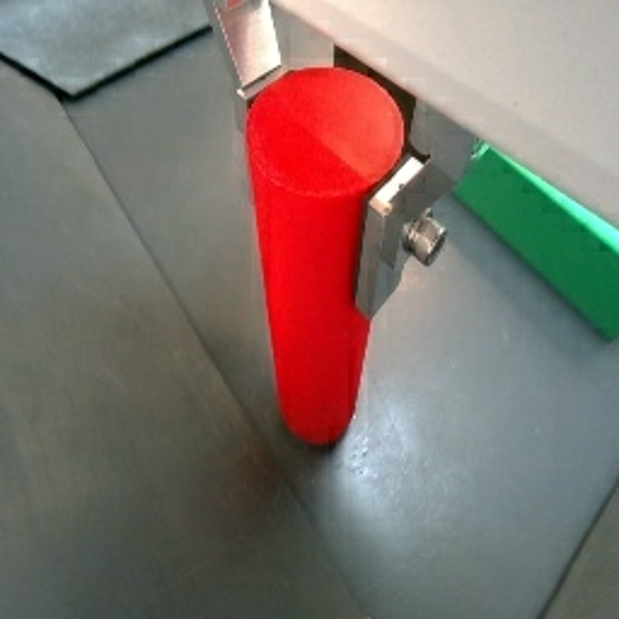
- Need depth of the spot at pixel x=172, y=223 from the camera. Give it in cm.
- about 32.1 cm
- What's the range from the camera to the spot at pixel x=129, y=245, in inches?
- about 11.2 in
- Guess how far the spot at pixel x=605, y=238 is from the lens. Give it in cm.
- about 24.6 cm
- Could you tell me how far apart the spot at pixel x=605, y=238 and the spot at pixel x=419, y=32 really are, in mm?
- about 247 mm
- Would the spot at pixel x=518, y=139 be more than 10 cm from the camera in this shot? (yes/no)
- no
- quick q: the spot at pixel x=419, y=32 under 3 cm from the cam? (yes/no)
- no
